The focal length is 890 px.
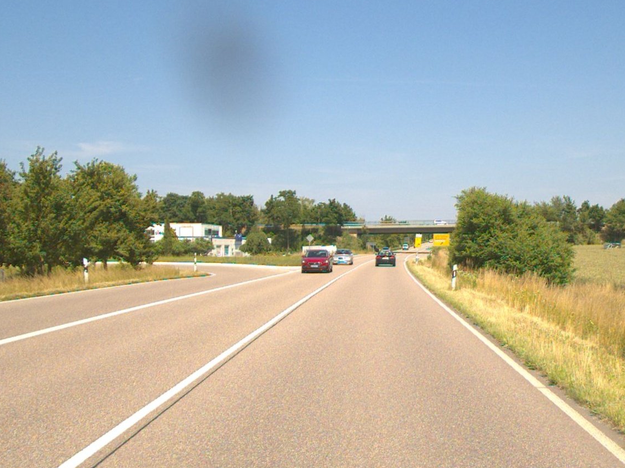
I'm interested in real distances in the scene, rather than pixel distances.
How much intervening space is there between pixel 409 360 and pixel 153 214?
42.2m

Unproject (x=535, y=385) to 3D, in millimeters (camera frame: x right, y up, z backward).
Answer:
(2526, -1646, -9894)

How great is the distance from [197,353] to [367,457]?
6.76 meters

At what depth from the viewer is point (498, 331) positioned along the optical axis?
611 inches

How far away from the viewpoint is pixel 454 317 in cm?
1960

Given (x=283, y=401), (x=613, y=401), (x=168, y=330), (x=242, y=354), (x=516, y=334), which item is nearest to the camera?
(x=613, y=401)

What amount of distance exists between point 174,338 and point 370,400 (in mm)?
6817

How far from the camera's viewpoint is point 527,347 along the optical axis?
1279 centimetres

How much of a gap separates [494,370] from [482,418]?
3281 mm

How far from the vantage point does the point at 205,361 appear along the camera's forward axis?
12060 mm

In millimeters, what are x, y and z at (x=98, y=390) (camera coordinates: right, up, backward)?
(-2268, -1585, -9672)

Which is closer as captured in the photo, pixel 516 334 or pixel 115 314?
pixel 516 334

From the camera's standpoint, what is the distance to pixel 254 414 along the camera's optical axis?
8149mm

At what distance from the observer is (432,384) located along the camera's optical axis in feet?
32.5

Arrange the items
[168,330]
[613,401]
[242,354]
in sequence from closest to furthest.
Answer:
1. [613,401]
2. [242,354]
3. [168,330]

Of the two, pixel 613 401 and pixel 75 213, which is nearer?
pixel 613 401

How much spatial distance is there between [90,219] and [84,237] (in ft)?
3.28

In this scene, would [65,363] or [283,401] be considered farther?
[65,363]

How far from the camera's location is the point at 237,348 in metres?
13.6

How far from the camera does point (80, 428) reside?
7.64m

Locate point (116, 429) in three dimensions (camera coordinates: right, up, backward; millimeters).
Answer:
(-1640, -1565, -7624)

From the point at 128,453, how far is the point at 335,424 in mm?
1876

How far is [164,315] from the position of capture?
785 inches
